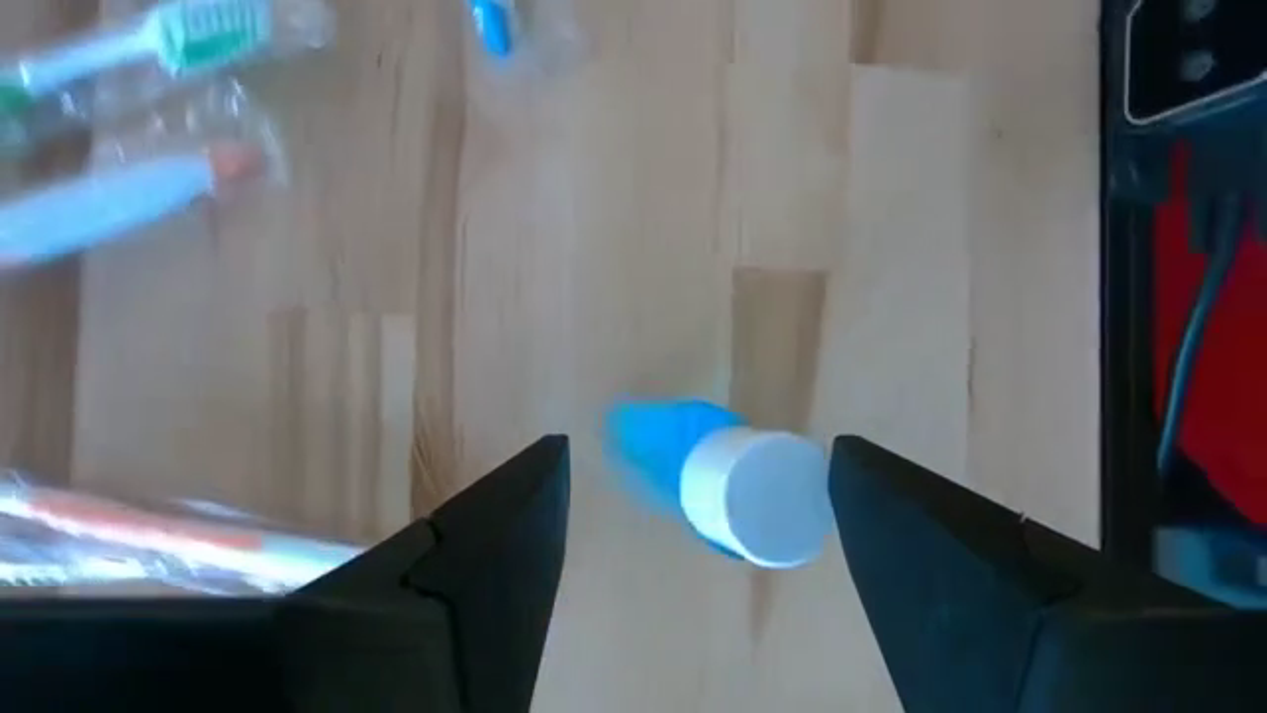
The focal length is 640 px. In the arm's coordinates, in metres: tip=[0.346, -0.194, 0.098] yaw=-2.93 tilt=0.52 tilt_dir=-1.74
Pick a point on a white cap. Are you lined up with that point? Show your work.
White cap: at (755, 472)
Spot straight below the gripper: (695, 473)
Gap right in the image: about 0.009 m
Gap up in the image: about 0.000 m
Image right, in the arm's axes = (cos(yaw), sin(yaw)) = (cos(-2.93), sin(-2.93)) = (-0.978, -0.210)
Image up, in the arm's axes = (-sin(yaw), cos(yaw)) = (0.210, -0.978)
Move = gap right * image right + gap up * image up = 0.009 * (-0.978, -0.210) + 0.000 * (0.210, -0.978) = (-0.009, -0.002) m
Goal = tip + move = (0.346, -0.194) + (-0.009, -0.002) = (0.337, -0.196) m
Distance to move = sqrt((-0.009)^2 + (-0.002)^2) = 0.009 m
Lined up (within 0.02 m)? 0.009 < 0.02, so yes
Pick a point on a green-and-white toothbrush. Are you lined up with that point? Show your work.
Green-and-white toothbrush: at (194, 36)
Spot straight below the gripper: (695, 473)
Gap right in the image: about -0.115 m
Gap up in the image: about 0.112 m
Image right, in the arm's axes = (cos(yaw), sin(yaw)) = (cos(-2.93), sin(-2.93)) = (-0.978, -0.210)
Image up, in the arm's axes = (-sin(yaw), cos(yaw)) = (0.210, -0.978)
Move = gap right * image right + gap up * image up = -0.115 * (-0.978, -0.210) + 0.112 * (0.210, -0.978) = (0.136, -0.085) m
Goal = tip + move = (0.346, -0.194) + (0.136, -0.085) = (0.482, -0.279) m
Distance to move = sqrt(0.136^2 + (-0.085)^2) = 0.160 m
Lined up (within 0.02 m)? 0.160 >= 0.02, so no
